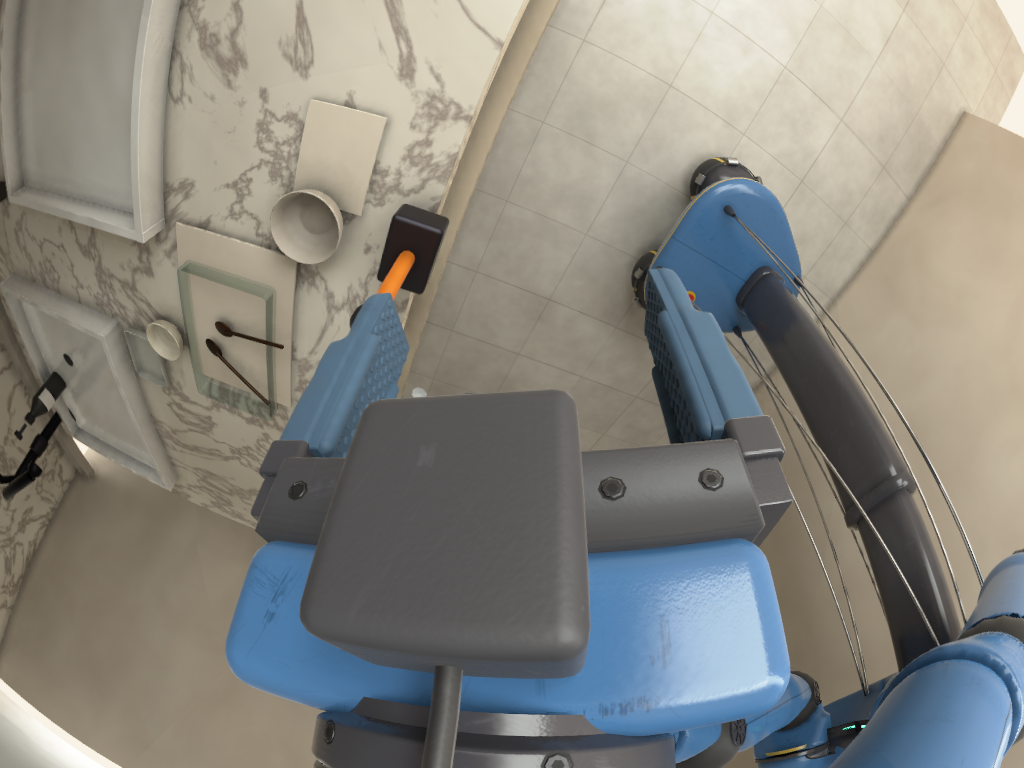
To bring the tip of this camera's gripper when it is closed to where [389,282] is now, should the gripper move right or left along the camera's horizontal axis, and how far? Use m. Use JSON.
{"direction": "left", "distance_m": 0.121}

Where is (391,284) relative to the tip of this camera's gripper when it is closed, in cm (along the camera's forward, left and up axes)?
(22.7, 11.9, 6.7)

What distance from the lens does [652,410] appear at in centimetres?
196.7

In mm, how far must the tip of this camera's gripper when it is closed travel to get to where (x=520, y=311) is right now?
1492

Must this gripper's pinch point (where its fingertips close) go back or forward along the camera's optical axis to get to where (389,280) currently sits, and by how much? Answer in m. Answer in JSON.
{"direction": "forward", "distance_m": 0.231}

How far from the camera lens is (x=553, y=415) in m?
0.05

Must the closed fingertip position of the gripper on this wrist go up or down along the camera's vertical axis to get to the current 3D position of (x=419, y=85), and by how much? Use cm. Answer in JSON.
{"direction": "up", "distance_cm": 29.1}

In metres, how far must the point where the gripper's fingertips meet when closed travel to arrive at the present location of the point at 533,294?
1.45

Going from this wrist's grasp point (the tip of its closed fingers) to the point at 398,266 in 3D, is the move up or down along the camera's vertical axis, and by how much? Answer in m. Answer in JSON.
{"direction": "up", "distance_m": 0.092}

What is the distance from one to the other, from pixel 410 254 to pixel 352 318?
13.2cm

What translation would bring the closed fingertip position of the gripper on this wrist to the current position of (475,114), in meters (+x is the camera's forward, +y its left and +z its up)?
(0.247, 0.044, 0.275)

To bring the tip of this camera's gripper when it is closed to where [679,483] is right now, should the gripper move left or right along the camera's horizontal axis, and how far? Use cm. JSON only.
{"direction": "right", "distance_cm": 2.6}

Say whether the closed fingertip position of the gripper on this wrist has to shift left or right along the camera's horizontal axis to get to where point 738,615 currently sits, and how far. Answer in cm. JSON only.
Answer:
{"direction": "right", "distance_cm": 2.9}

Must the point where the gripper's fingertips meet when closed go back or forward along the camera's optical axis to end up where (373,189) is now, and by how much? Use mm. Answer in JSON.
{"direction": "forward", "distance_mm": 292}

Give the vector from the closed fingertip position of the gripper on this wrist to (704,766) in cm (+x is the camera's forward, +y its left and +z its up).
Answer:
(9.5, -18.1, -39.5)

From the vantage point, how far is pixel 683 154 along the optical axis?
1.15 m

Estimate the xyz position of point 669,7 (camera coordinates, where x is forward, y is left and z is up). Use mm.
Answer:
(816, -463, 1107)

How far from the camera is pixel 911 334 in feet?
3.37
